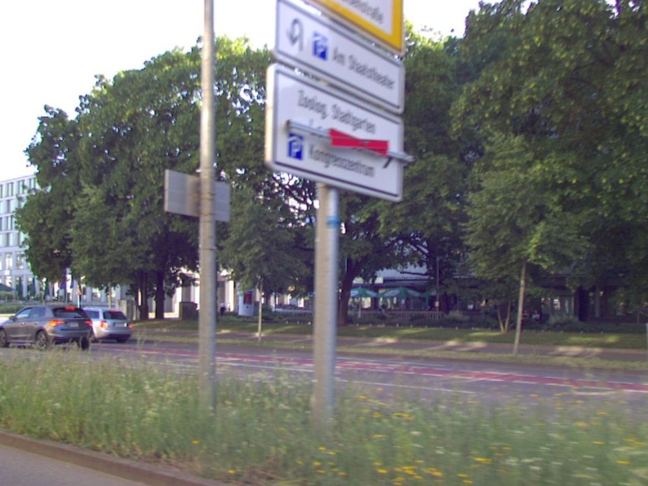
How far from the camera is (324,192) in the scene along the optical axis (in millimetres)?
6026

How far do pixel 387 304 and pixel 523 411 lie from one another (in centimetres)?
6363

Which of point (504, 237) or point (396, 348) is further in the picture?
point (396, 348)

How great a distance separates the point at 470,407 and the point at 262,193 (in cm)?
2183

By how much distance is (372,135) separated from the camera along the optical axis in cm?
644

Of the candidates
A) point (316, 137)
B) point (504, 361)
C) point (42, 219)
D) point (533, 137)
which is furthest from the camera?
point (42, 219)

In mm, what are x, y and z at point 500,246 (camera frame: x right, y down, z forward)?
(5370, 122, 21461)

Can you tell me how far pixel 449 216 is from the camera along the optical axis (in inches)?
1107

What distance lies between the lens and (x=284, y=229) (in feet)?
105

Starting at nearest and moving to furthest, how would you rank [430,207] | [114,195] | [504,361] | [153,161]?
[504,361] < [430,207] < [153,161] < [114,195]

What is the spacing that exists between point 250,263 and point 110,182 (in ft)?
46.7

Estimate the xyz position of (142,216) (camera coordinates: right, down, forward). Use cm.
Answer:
(-889, -126, 3309)

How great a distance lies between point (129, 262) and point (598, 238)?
2060 cm

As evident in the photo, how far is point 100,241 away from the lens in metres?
33.8

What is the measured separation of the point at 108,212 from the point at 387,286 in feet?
136

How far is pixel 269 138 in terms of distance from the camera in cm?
523

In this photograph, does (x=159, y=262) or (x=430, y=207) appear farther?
(x=159, y=262)

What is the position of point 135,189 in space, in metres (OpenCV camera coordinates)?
(-9.85, -2.72, 35.29)

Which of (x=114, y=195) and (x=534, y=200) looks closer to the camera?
(x=534, y=200)

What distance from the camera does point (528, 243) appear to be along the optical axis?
68.6 feet

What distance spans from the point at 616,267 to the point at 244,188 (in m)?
16.7

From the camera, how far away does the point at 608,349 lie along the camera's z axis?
79.0 feet

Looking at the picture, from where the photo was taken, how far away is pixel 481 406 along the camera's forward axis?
1004 cm
